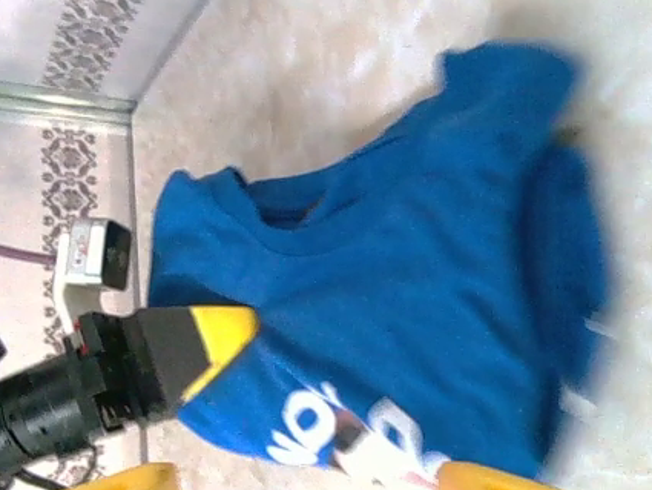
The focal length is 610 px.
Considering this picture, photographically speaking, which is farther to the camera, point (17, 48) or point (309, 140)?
point (17, 48)

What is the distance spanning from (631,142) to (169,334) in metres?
0.247

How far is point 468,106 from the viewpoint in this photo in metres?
0.239

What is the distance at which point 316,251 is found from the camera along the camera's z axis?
29.1cm

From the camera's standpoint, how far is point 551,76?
0.226m

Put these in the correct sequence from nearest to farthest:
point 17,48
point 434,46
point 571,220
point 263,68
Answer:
point 571,220, point 434,46, point 263,68, point 17,48

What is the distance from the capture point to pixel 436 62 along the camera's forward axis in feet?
0.991

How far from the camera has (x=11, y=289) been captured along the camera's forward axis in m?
0.739

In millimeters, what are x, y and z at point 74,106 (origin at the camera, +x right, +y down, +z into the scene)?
(-340, -186, 805)

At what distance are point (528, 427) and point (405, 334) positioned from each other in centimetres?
6.0

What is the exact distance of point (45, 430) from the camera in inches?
13.13

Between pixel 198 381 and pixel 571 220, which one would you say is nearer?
pixel 571 220

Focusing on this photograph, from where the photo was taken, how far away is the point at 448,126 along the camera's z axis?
230 mm

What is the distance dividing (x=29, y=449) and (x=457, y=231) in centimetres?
27.5

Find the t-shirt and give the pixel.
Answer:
[411, 306]

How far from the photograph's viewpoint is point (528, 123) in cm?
22.2

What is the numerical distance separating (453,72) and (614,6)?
0.062 meters

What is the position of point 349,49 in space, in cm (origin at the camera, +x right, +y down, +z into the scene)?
(1.3, -11.7, 36.6)
